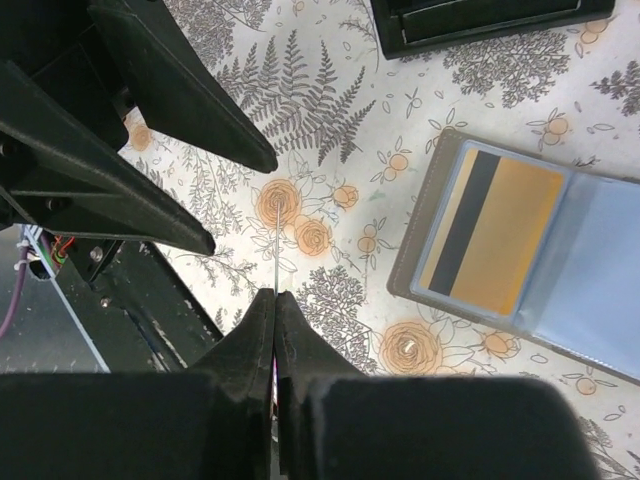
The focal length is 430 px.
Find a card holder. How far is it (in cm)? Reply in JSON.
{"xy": [550, 249], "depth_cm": 24.3}
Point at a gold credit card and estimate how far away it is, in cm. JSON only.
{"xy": [506, 190], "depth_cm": 24.4}
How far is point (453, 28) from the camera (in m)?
0.253
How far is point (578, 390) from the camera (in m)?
0.241
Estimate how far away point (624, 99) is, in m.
0.237
